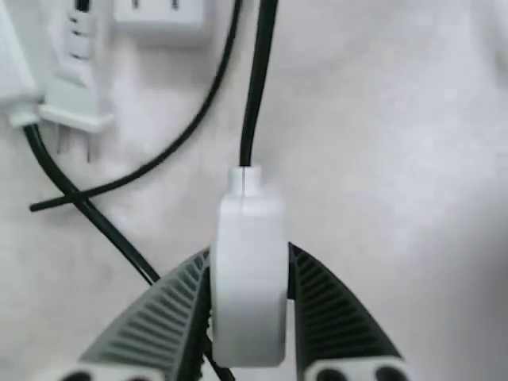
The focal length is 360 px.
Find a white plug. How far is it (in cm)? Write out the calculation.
Location: (164, 23)
Opposite edges: (116, 23), (212, 23)
Size in the image = 212 - 116 = 96 px
Actual size ≈ 3.1 cm
Distance from the camera = focal length * actual size / size in the image = 360 * 3.1 / 96 = 11.6 cm
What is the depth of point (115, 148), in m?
0.144
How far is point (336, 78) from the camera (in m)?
0.133
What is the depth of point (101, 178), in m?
0.147
